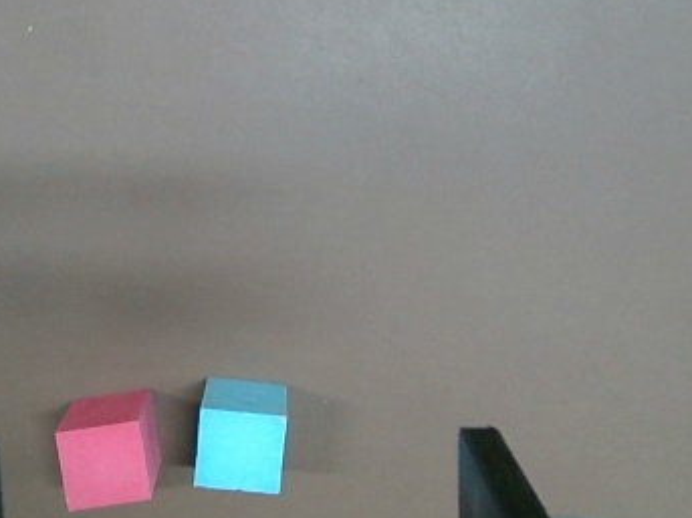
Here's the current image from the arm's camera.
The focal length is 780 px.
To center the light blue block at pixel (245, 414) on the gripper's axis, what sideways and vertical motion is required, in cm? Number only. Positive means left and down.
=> +1, +16
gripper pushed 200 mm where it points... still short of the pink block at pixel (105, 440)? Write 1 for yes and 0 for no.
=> 1
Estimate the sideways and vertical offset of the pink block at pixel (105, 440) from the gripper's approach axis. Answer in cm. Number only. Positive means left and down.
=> +11, +18
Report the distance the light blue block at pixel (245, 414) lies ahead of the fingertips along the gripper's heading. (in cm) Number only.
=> 37
